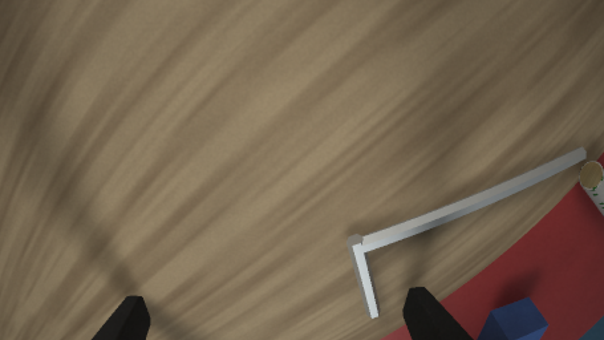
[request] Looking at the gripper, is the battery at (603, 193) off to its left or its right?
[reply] right
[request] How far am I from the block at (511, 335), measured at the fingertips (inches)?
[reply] 3.6
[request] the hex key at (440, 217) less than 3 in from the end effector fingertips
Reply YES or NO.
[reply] YES
